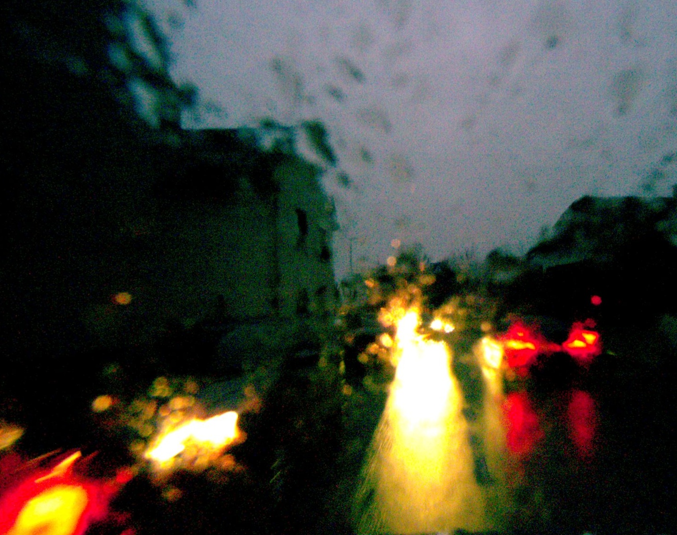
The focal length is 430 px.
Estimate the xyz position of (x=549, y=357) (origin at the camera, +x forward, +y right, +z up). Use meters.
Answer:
(7.32, 3.94, -1.65)

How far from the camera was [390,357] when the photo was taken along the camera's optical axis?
13.4 metres

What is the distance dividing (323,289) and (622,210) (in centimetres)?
2573

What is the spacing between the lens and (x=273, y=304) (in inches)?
545

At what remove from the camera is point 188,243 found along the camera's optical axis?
15.1 m

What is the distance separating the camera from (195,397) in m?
3.77

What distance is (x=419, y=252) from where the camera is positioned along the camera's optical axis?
2506 inches

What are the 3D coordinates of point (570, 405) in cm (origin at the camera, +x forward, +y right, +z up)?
(682, 413, -245)

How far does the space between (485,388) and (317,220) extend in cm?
1152

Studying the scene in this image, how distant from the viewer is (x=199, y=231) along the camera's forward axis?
14.6 meters

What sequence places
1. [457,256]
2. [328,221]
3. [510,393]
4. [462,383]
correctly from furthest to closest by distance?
1. [457,256]
2. [328,221]
3. [462,383]
4. [510,393]

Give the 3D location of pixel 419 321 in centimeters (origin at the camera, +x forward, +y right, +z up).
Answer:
(2355, 449, -296)

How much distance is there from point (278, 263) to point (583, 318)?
35.5ft

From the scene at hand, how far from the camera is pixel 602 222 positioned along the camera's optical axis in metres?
28.8

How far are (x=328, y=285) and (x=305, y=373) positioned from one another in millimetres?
16113

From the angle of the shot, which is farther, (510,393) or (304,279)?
(304,279)

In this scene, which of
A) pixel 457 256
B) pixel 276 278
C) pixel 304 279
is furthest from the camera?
pixel 457 256

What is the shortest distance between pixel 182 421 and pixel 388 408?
490 cm

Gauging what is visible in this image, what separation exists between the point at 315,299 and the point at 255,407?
14.3 meters

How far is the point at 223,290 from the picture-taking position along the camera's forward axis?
14.3 metres

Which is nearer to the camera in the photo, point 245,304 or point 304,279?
point 245,304

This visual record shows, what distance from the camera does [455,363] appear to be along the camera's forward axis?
1354 cm
